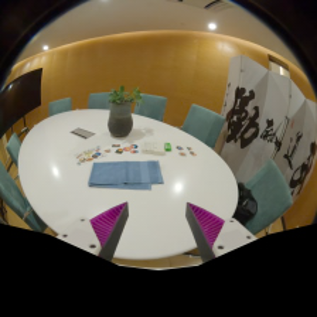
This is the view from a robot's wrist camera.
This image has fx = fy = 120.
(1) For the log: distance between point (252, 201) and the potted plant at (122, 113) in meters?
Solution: About 1.17 m
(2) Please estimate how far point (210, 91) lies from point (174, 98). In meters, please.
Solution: About 0.87 m
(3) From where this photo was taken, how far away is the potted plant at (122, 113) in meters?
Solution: About 0.83 m
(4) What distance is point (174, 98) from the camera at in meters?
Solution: About 2.69 m
